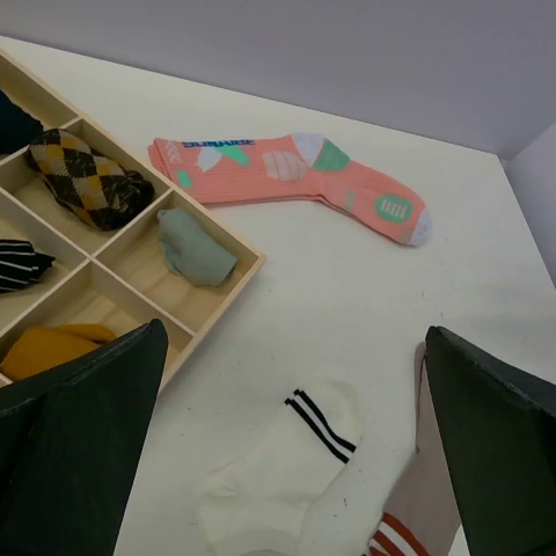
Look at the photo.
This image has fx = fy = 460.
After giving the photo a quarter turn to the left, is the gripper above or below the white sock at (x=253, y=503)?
above
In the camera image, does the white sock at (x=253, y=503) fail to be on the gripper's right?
yes
